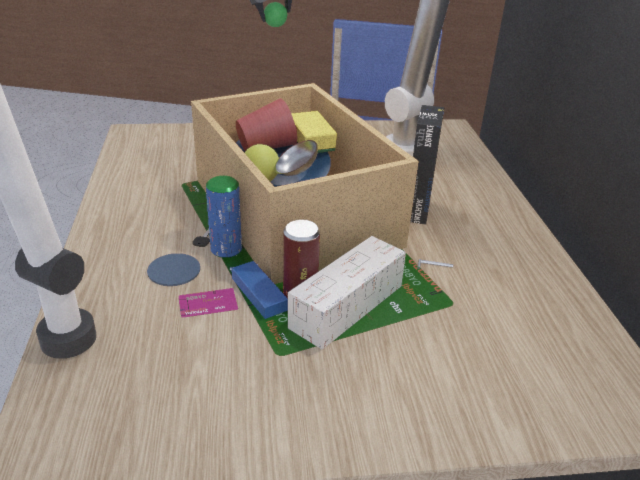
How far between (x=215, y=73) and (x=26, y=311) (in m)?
1.975

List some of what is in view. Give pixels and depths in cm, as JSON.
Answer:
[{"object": "can", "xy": [299, 253], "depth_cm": 90.0}, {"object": "sponge", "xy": [315, 130], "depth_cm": 117.9}]

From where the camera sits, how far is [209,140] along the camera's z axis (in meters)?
1.141

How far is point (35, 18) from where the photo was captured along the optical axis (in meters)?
3.756

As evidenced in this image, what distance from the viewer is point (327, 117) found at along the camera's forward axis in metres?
1.248

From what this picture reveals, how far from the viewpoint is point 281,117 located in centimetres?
115.9

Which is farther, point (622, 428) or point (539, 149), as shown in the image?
point (539, 149)

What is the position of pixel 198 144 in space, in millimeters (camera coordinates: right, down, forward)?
(-234, -184, 1218)

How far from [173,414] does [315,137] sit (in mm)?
580

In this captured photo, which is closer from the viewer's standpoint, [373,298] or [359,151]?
[373,298]

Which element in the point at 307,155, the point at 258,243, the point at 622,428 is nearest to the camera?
the point at 622,428

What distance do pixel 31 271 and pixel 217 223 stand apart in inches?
12.29

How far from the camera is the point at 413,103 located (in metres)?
1.309

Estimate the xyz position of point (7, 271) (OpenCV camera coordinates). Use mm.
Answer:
(-1213, 122, 2449)

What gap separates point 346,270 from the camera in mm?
936

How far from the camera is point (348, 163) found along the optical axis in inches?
47.71

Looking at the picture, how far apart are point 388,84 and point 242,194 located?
1.672 m

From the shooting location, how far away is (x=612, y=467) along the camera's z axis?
772 mm
